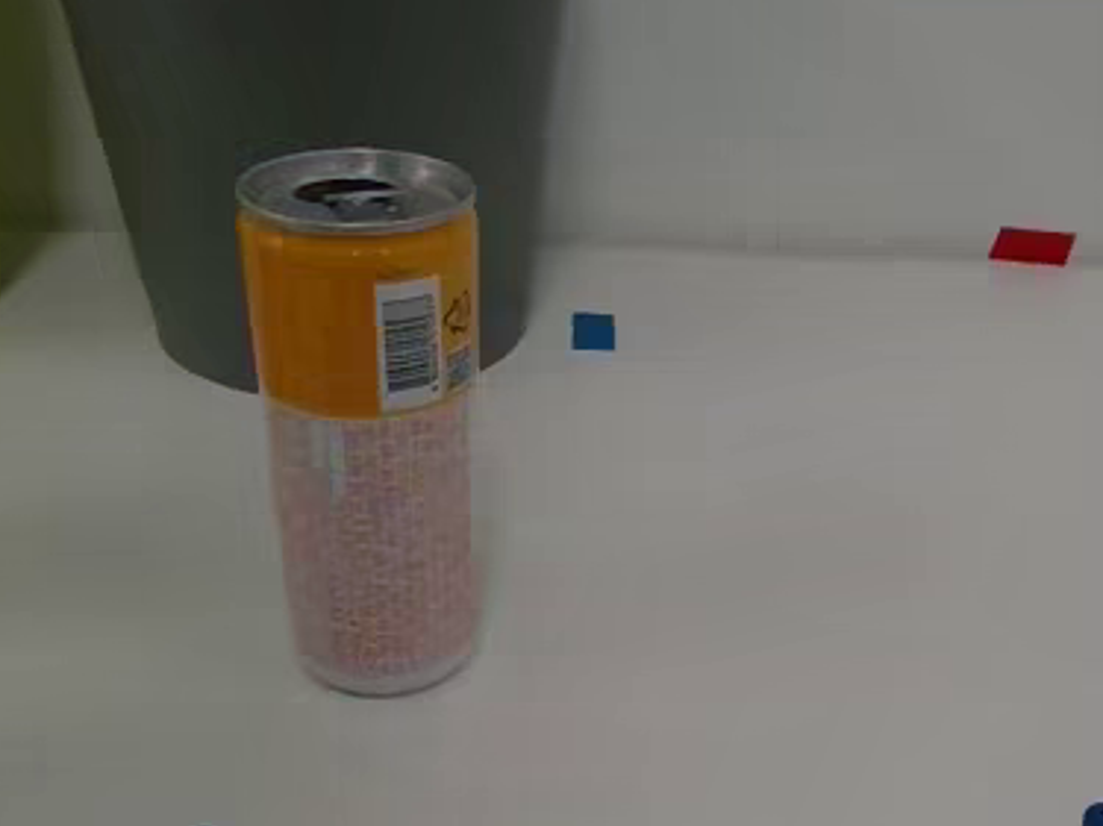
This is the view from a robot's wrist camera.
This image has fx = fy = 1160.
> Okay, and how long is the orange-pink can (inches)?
My estimate is 5.5 inches.
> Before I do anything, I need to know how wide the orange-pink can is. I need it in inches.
Somewhere near 1.8 inches.
